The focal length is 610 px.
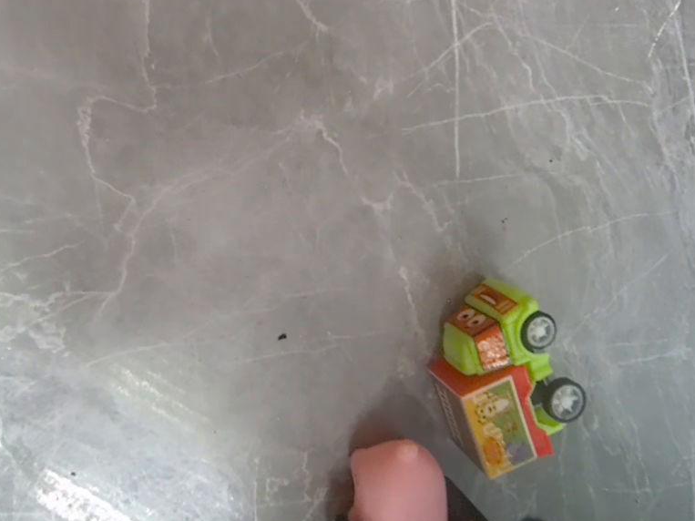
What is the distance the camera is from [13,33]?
0.530ft

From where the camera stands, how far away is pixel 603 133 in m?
0.243

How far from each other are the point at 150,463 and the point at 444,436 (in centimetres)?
10.5

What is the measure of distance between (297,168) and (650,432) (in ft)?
0.571

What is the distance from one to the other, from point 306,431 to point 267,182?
81 mm

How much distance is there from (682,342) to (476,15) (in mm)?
146

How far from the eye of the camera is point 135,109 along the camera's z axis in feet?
0.584

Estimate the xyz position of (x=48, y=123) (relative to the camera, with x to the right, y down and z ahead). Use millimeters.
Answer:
(-90, -38, 169)

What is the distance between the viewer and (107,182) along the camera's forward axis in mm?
178

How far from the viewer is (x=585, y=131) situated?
0.788ft

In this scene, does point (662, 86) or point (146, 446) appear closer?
point (146, 446)

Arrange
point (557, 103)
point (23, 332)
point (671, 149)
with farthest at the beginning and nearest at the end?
point (671, 149), point (557, 103), point (23, 332)

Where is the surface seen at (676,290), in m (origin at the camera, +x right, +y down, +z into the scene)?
(0.123, 0.009, 0.266)

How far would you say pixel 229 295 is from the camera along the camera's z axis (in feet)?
0.650

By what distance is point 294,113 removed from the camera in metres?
0.198

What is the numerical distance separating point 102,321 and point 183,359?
0.029 m

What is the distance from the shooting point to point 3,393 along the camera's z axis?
0.576 feet

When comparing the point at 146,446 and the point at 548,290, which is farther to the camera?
the point at 548,290

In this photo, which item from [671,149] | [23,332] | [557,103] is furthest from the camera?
[671,149]

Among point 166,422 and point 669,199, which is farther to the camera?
point 669,199

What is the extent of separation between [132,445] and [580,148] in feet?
0.609

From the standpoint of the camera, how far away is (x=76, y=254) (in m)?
0.178

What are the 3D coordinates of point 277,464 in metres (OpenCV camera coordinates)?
(-0.026, 0.064, 0.213)
